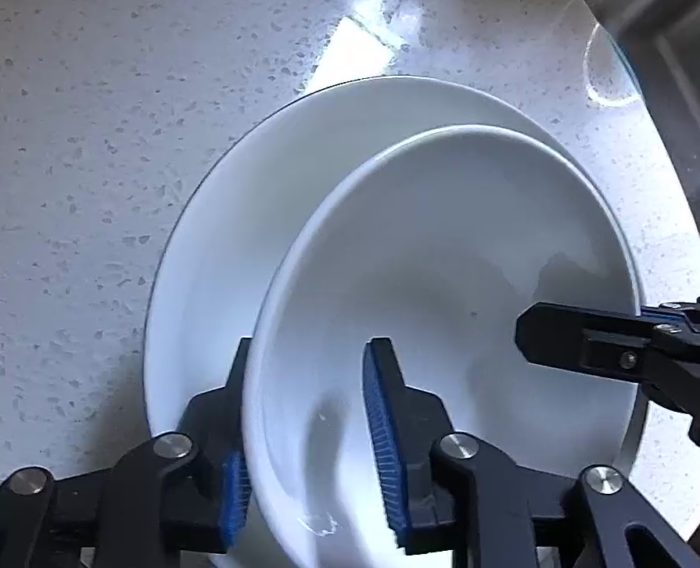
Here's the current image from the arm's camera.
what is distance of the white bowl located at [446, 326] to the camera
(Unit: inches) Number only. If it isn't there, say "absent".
5.4
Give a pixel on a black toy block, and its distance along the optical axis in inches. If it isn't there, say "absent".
absent
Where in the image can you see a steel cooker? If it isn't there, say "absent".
absent
